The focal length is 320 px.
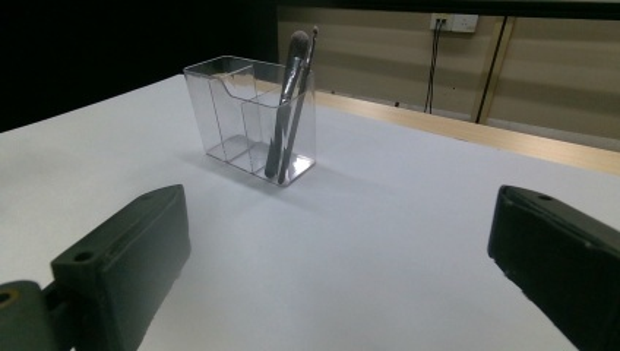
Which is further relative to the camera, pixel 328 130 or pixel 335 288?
pixel 328 130

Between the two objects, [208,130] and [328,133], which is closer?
[208,130]

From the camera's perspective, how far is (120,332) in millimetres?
61

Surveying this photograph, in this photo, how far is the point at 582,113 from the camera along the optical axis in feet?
3.928

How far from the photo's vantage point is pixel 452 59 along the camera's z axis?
1341 mm

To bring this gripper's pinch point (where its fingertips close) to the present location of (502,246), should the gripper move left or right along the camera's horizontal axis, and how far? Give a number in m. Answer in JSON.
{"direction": "right", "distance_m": 0.042}

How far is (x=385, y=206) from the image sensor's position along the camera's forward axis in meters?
0.285

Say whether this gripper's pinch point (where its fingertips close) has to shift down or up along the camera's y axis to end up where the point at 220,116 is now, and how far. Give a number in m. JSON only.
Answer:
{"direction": "up", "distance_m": 0.065}

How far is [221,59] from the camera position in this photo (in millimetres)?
348

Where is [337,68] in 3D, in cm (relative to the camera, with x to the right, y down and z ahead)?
(14.2, -54.5, 162.4)

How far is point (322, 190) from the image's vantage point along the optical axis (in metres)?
0.309

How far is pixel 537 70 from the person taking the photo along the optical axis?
1.216 metres

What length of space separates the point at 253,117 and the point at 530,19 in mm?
1331

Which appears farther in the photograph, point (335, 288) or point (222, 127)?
point (222, 127)

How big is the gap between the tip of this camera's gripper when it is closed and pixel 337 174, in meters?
0.218

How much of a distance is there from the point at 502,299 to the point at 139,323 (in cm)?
21.9

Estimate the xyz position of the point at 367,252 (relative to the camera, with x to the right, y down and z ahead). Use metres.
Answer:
(0.045, 0.060, 0.244)

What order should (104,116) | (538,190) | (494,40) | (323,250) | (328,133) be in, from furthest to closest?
(494,40)
(104,116)
(328,133)
(538,190)
(323,250)

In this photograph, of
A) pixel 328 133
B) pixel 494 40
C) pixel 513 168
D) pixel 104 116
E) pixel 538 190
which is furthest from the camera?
pixel 494 40

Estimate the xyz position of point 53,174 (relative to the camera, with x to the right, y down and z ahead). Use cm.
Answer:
(-28.6, 0.0, 35.2)

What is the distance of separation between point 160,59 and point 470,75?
47.11 inches

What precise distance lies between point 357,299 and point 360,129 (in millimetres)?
245

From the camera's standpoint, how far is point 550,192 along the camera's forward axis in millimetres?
290

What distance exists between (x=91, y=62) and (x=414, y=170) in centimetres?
81.9

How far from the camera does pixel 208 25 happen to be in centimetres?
103.9

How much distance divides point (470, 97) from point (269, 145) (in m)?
1.356

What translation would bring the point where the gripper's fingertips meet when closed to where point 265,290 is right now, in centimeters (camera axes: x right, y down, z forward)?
(-3.9, 7.4, 10.7)
